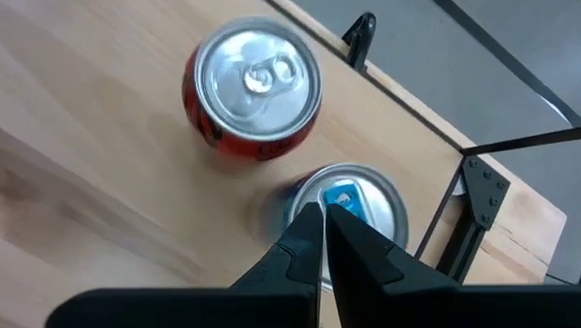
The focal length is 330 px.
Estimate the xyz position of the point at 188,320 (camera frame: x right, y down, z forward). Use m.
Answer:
(-0.011, 0.016, 0.034)

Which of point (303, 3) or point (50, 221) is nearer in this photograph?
point (50, 221)

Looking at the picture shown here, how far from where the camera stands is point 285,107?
0.141 meters

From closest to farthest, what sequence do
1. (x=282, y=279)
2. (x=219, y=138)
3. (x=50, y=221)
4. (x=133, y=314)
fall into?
(x=133, y=314)
(x=282, y=279)
(x=219, y=138)
(x=50, y=221)

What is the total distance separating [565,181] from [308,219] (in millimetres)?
1858

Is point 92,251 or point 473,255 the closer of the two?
point 92,251

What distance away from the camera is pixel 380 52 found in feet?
4.224

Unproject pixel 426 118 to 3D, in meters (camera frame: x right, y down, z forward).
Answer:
(0.141, -0.047, 0.335)

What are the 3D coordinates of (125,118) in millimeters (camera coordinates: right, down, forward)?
(-119, -33, 240)

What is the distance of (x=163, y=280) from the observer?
276mm

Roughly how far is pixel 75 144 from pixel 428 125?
0.978ft

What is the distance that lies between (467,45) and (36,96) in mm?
1584

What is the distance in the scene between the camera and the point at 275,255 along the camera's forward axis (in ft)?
0.229

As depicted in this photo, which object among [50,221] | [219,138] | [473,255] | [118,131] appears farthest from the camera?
[473,255]

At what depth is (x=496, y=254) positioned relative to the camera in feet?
1.155

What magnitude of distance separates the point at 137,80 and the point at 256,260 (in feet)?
0.530

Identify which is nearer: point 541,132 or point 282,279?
point 282,279

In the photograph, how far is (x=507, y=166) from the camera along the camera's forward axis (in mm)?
1380

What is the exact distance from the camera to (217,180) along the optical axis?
251mm

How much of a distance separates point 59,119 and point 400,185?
26.9 centimetres

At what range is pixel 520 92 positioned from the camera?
1448 millimetres

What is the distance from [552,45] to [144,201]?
1.984m

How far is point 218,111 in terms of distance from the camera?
0.443 feet
